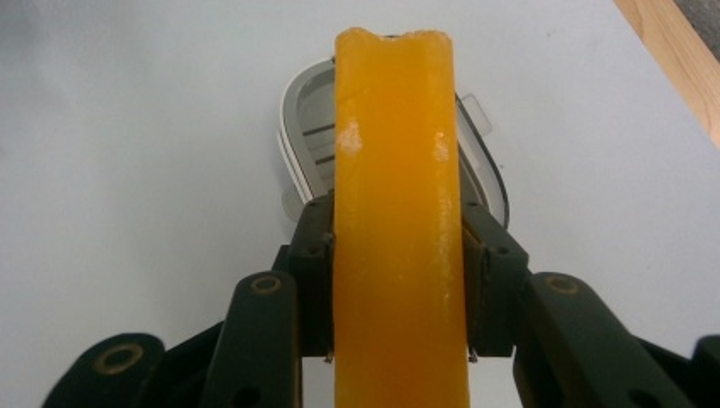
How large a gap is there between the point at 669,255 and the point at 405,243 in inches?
8.86

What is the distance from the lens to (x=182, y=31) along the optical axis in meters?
0.24

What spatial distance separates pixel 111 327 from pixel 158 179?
88 millimetres

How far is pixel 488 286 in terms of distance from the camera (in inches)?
2.97

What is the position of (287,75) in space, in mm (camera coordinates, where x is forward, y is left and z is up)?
(238, 46, 83)

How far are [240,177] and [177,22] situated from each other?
0.12 meters

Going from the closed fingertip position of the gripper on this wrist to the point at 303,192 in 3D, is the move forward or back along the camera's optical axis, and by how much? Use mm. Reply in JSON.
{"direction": "forward", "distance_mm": 62}

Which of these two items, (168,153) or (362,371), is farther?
(168,153)

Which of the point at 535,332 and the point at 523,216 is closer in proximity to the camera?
the point at 535,332

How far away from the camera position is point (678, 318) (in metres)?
0.21

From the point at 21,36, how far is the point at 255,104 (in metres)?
0.16

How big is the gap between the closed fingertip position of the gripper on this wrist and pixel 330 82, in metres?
0.11

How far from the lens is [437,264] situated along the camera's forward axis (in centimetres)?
8.1

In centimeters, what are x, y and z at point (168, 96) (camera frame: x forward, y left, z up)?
(23.4, 12.1, 6.8)

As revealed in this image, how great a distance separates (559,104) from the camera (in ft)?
0.78

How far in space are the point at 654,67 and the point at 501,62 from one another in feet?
0.34

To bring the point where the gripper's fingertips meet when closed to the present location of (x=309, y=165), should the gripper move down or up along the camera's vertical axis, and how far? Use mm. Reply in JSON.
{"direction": "up", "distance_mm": 24}

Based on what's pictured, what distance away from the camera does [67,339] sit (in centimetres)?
20.6

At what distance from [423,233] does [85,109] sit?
24.9cm

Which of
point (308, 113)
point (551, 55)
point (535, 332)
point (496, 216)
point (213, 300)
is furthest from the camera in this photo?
point (551, 55)

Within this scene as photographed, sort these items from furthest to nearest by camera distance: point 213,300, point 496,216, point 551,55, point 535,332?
point 551,55
point 213,300
point 496,216
point 535,332

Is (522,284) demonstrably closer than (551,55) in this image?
Yes

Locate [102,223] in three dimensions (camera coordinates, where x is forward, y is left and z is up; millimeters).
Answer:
(218, 153, -12)

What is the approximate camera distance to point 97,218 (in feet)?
0.72

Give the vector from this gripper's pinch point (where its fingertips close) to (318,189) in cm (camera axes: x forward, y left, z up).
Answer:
(5.7, 2.8, 1.3)

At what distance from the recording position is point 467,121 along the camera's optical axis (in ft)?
0.54

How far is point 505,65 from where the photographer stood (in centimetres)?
24.2
